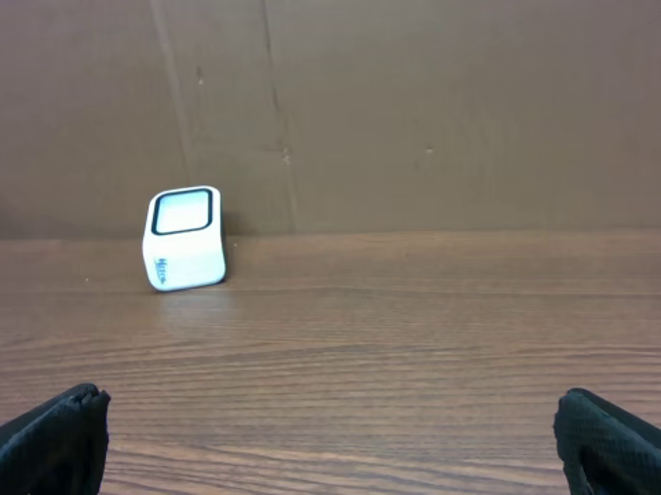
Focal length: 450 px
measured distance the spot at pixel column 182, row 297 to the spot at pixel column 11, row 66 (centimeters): 43.0
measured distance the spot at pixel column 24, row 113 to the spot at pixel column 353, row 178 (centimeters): 49.3
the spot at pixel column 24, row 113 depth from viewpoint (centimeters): 66.1
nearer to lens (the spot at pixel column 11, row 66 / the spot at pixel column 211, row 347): spot at pixel column 211, row 347
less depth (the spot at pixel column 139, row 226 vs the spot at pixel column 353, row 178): spot at pixel column 353, row 178
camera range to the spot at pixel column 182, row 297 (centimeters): 52.1
